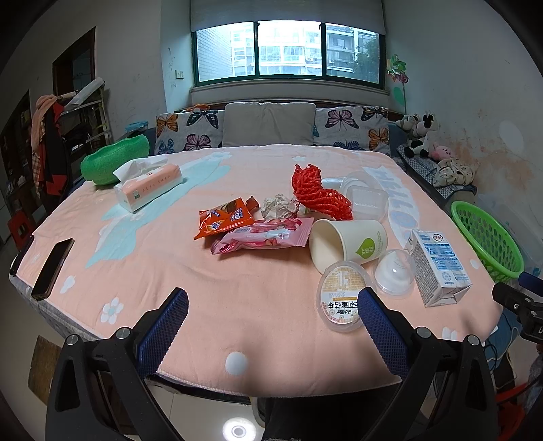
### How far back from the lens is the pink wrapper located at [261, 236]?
23.8 cm

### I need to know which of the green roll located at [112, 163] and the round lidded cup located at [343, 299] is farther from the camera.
The green roll

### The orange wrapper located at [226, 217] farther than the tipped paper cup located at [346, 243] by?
9.2 cm

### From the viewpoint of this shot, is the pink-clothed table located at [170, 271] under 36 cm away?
Yes

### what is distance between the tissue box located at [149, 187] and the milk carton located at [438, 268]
54.3 cm

